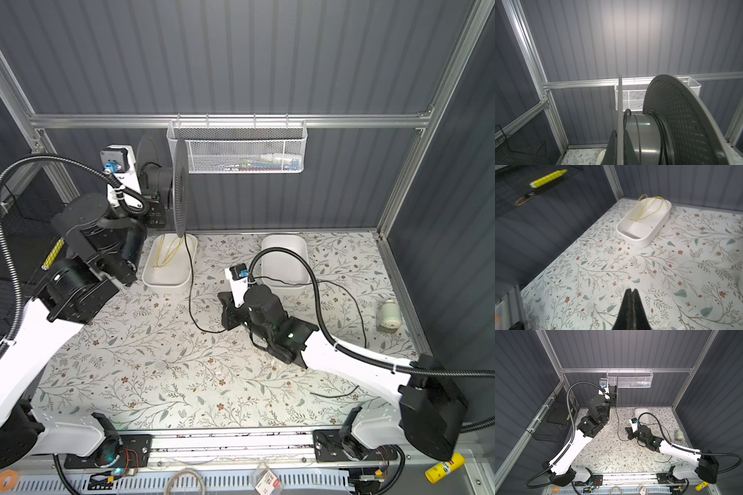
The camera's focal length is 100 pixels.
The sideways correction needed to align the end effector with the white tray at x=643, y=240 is 4 cm right.
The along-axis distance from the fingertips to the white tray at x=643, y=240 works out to 26 cm.
